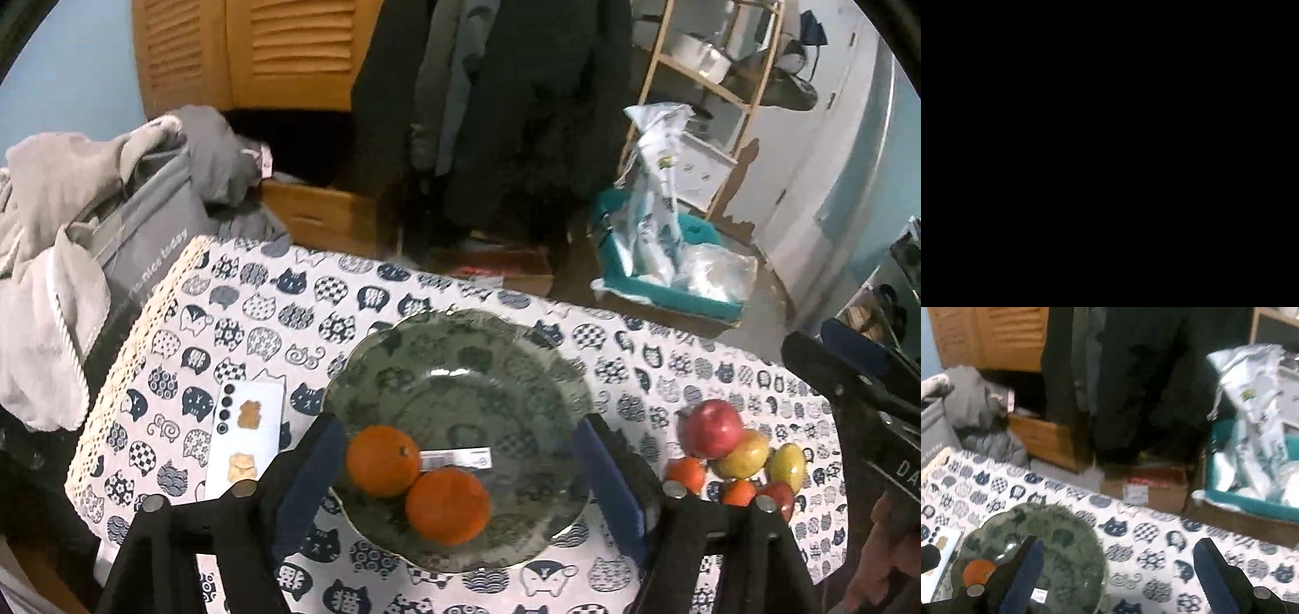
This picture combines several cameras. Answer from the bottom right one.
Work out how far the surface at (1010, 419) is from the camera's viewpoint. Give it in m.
0.980

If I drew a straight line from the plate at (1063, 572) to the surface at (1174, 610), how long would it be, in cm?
17.6

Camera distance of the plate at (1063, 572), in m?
0.356

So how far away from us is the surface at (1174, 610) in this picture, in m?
0.289

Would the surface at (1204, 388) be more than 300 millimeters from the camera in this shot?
yes

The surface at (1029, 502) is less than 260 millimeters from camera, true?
no

